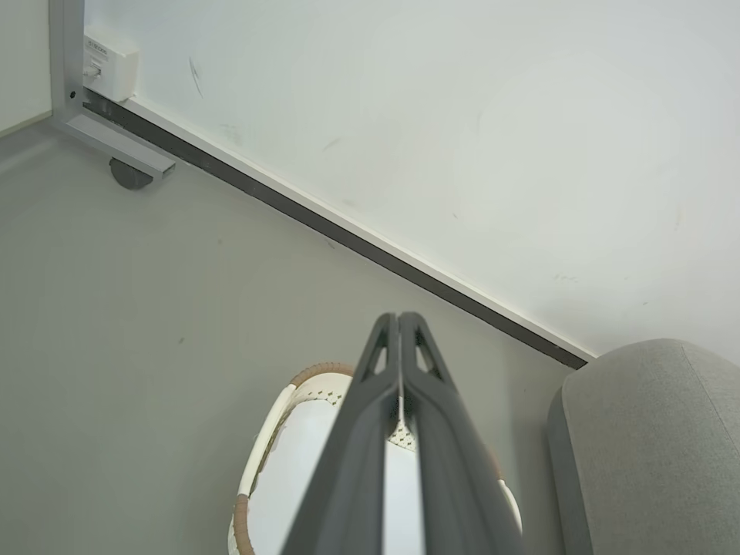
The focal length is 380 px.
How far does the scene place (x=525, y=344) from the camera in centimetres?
92.7

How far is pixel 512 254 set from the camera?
791mm

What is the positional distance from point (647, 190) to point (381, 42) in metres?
0.54

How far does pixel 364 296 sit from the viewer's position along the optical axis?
779 mm

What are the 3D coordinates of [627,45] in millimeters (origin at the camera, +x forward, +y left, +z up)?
(541, -386, 350)

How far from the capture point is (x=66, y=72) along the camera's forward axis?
568 millimetres

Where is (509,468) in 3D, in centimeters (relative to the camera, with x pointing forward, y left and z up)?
(64.8, -25.3, -34.7)

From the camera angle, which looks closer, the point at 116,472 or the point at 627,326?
the point at 116,472

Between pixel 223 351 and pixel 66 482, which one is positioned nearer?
pixel 66 482

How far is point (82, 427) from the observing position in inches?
16.47

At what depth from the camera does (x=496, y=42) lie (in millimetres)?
574

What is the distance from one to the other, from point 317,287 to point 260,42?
0.43 meters

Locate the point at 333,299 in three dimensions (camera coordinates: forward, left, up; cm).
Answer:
(73.3, 6.9, -4.3)

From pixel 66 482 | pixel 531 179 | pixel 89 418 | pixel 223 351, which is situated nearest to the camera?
pixel 66 482

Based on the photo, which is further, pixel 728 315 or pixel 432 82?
pixel 728 315

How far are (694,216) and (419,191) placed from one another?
522mm

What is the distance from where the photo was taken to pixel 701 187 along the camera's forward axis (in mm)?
633

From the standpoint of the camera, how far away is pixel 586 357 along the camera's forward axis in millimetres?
911

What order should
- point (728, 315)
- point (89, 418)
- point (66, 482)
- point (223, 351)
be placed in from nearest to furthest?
point (66, 482), point (89, 418), point (223, 351), point (728, 315)

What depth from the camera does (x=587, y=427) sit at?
595 mm

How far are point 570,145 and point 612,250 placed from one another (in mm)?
249

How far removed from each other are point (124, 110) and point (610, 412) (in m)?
1.02

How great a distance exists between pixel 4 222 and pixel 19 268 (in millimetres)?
89
